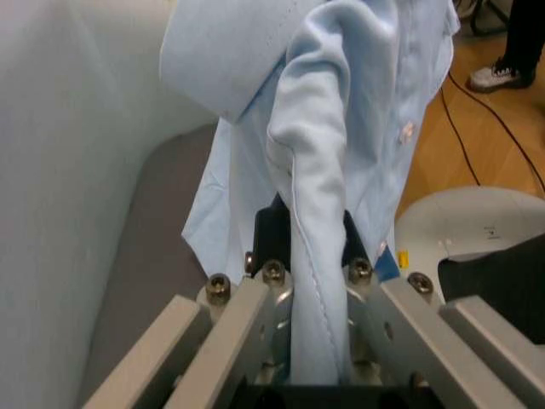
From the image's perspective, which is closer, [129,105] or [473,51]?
[129,105]

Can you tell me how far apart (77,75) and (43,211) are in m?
0.24

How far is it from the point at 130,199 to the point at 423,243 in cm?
78.2

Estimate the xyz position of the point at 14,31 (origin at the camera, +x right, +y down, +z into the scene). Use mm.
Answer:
(-461, -238, 500)

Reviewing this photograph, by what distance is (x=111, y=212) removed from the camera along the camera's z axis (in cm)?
66.4

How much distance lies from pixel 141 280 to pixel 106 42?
1.382 feet

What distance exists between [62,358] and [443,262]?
2.815 ft

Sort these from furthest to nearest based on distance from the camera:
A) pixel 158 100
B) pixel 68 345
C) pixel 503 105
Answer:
pixel 503 105, pixel 158 100, pixel 68 345

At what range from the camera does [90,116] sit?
0.63 m

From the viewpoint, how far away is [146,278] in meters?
0.62

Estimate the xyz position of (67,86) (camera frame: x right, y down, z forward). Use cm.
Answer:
(-42.1, -18.8, 57.4)

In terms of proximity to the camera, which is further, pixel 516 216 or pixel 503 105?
pixel 503 105

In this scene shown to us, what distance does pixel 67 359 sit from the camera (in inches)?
20.62

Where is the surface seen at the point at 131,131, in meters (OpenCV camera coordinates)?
(-0.370, -0.150, 0.740)

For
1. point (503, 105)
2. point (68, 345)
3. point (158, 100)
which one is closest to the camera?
point (68, 345)

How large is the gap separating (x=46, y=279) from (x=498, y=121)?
5.322 ft

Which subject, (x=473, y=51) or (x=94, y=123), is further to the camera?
(x=473, y=51)

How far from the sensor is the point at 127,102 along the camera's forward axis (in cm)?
71.2

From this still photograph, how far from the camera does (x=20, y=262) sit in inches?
18.11

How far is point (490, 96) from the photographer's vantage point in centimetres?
128.3

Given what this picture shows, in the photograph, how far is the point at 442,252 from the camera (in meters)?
0.71

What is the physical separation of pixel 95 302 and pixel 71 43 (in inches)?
16.70

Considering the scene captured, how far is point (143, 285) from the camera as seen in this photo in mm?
618
